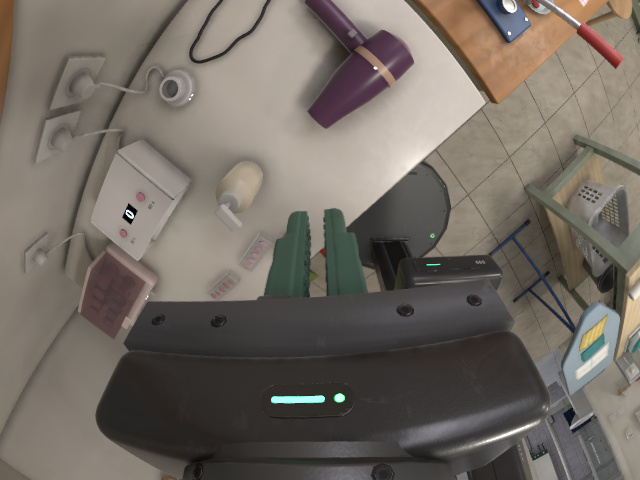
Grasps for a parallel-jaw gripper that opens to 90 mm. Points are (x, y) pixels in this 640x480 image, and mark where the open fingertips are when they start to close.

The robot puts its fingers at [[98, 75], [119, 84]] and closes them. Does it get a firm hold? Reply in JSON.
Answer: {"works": false, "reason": "blocked"}

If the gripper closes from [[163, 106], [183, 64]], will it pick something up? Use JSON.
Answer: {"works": true}

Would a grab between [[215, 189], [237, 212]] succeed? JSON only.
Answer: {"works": false, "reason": "finger_hits_object"}

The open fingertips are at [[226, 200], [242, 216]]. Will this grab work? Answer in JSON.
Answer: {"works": false, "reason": "too_narrow"}

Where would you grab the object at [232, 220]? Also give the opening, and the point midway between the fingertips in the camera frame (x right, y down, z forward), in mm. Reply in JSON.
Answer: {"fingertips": [[219, 192], [247, 225]], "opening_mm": 64, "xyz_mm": [-123, -44, 387]}

